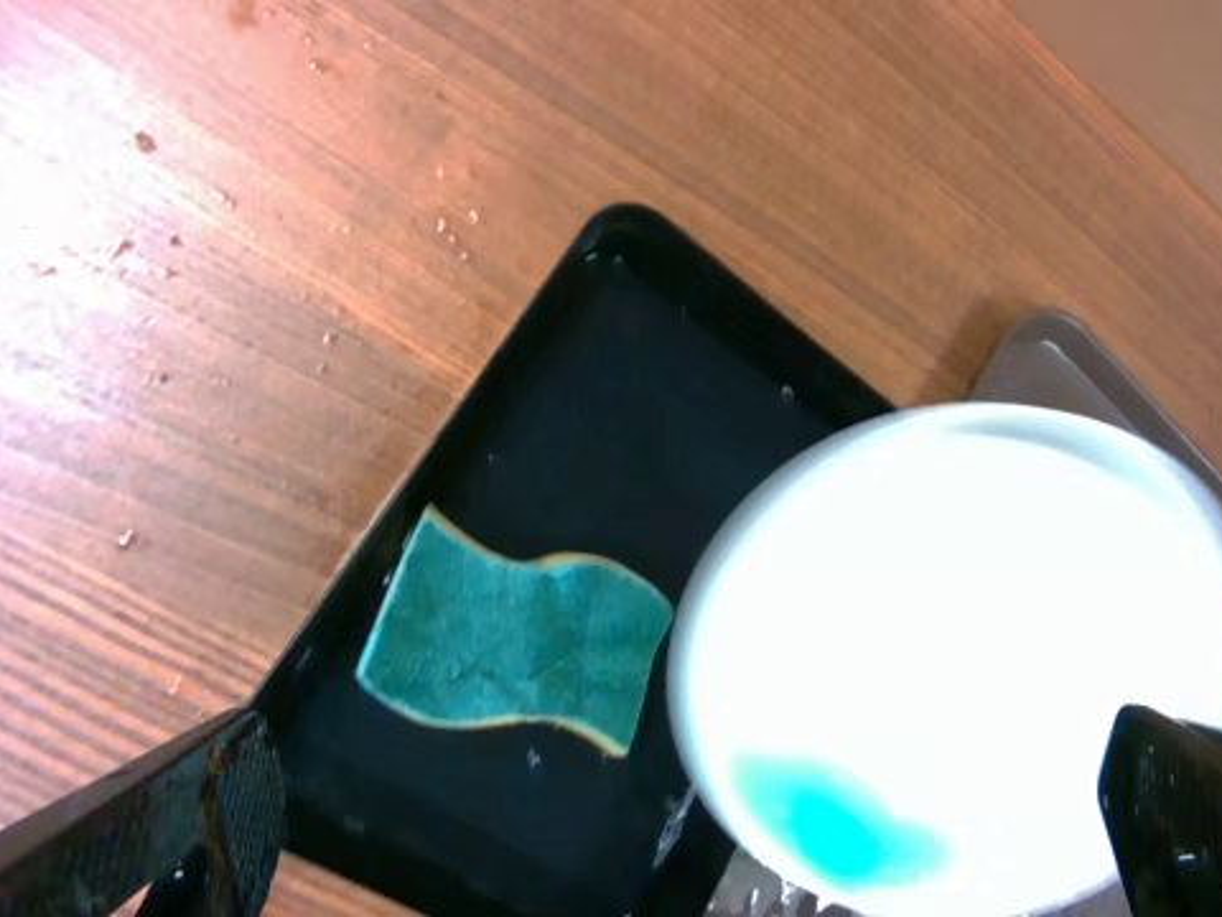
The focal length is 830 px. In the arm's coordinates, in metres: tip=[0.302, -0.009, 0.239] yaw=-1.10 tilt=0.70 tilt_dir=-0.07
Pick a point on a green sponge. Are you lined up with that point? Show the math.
Green sponge: pixel (512, 640)
Where the gripper would land if lowered straight down: (442, 624)
Error right in the image ≈ 0.025 m
Error up in the image ≈ -0.006 m
Image right, in the arm's axes = (cos(yaw), sin(yaw)) = (cos(-1.10), sin(-1.10)) = (0.454, -0.891)
Image up, in the arm's axes = (-sin(yaw), cos(yaw)) = (0.891, 0.454)
Move = error right × image right + error up × image up = 0.025 × (0.454, -0.891) + (-0.006) × (0.891, 0.454) = (0.006, -0.025) m
Goal = tip + move = (0.302, -0.009) + (0.006, -0.025) = (0.308, -0.034) m
Length of the move = √(0.006² + (-0.025)²) = 0.026 m
Lined up (within 0.02 m)? 0.026 ≥ 0.02, so no
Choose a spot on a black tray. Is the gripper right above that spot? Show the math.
Black tray: pixel (653, 393)
Where the gripper would land if lowered straight down: (442, 624)
Error right in the image ≈ 0.091 m
Error up in the image ≈ 0.100 m
Image right, in the arm's axes = (cos(yaw), sin(yaw)) = (cos(-1.10), sin(-1.10)) = (0.454, -0.891)
Image up, in the arm's axes = (-sin(yaw), cos(yaw)) = (0.891, 0.454)
Move = error right × image right + error up × image up = 0.091 × (0.454, -0.891) + 0.100 × (0.891, 0.454) = (0.130, -0.036) m
Goal = tip + move = (0.302, -0.009) + (0.130, -0.036) = (0.432, -0.045) m
Length of the move = √(0.130² + (-0.036)²) = 0.135 m
Lined up (within 0.02 m)? 0.135 ≥ 0.02, so no
